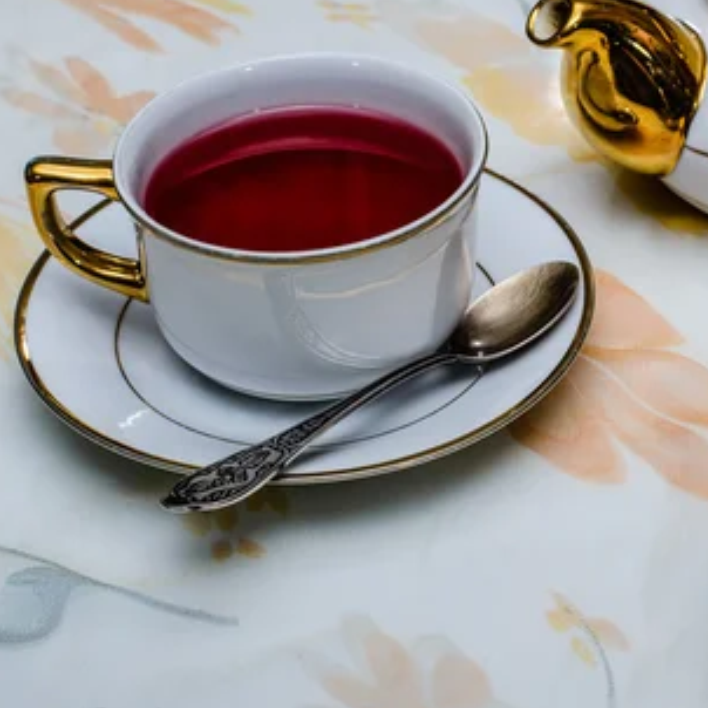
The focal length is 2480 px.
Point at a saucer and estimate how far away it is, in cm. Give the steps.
Pixel: (216, 420)
Endpoints: (29, 378), (582, 341)
Span in the image = sqrt((582 - 29)**2 + (378 - 341)**2) = 554 px
Physical span ~ 14.5 cm
Depth = focal length * physical span / span in the image = 2480 * 14.5 / 554 = 64.9 cm
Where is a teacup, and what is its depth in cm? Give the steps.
Pixel: (284, 289)
Endpoints: (36, 223), (472, 247)
Span in the image = sqrt((472 - 36)**2 + (247 - 223)**2) = 437 px
Physical span ~ 11.2 cm
Depth = focal length * physical span / span in the image = 2480 * 11.2 / 437 = 63.6 cm
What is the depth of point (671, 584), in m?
0.63
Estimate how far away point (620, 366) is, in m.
0.70
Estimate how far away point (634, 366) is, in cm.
69.6
